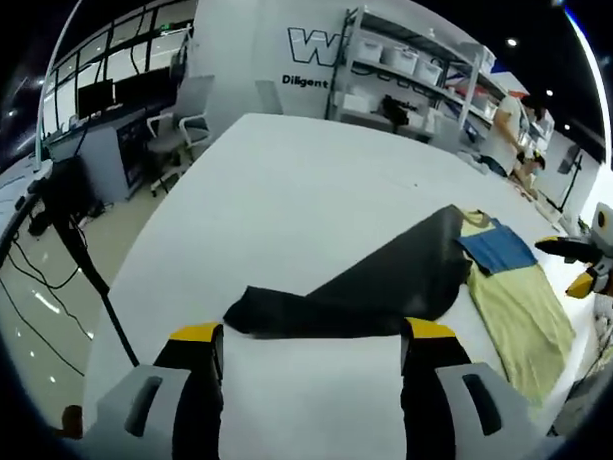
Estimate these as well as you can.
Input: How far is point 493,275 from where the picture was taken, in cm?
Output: ~23 centimeters
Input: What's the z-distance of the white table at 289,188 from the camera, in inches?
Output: ~13 inches
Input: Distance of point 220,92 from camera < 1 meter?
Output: no
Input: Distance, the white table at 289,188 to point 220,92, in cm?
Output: ~222 centimeters
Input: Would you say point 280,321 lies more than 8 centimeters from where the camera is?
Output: yes
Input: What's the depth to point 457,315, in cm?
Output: ~18 centimeters
